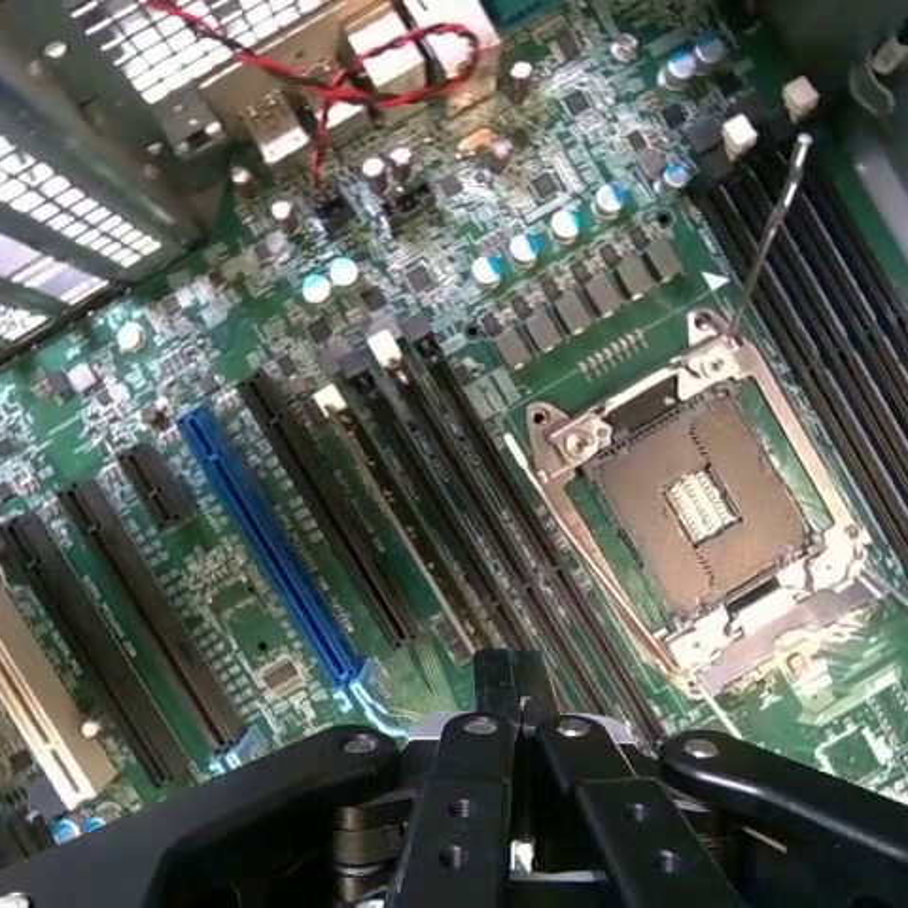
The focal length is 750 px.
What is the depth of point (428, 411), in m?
0.22
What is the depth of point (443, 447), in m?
0.22
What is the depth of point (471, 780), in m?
0.09
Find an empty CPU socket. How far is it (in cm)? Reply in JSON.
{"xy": [700, 502], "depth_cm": 22.4}
